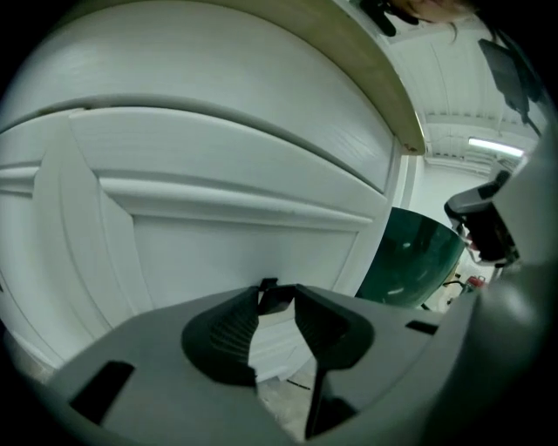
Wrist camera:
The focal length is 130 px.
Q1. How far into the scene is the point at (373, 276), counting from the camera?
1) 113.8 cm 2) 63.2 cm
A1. 2)

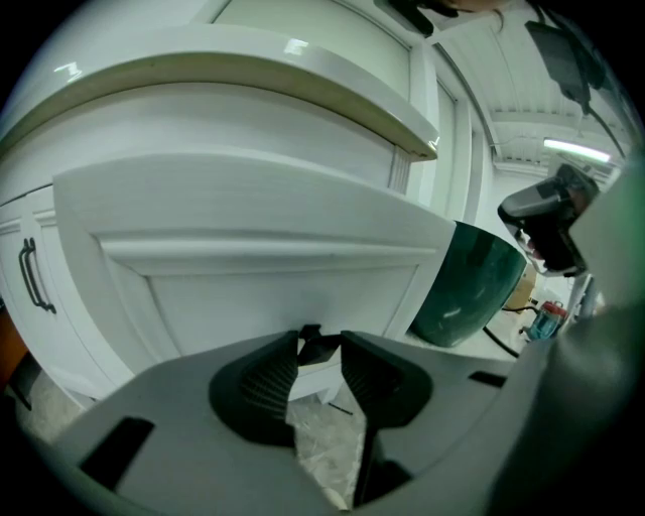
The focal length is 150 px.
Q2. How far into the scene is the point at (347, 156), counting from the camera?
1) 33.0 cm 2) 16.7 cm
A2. 2)

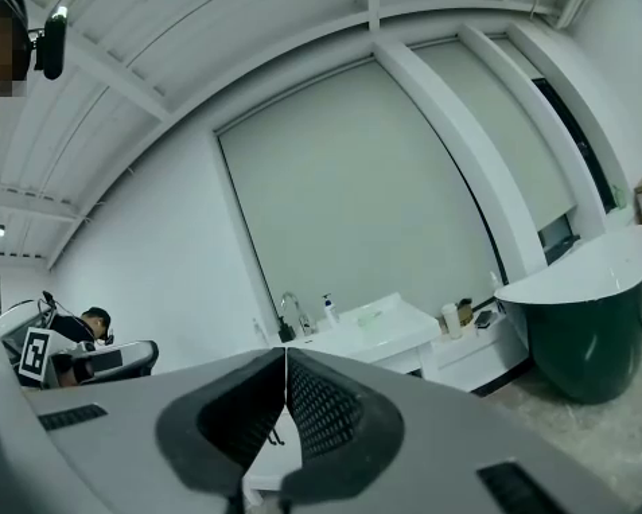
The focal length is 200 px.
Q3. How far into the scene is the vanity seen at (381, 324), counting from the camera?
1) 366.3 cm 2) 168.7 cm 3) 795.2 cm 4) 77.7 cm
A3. 4)

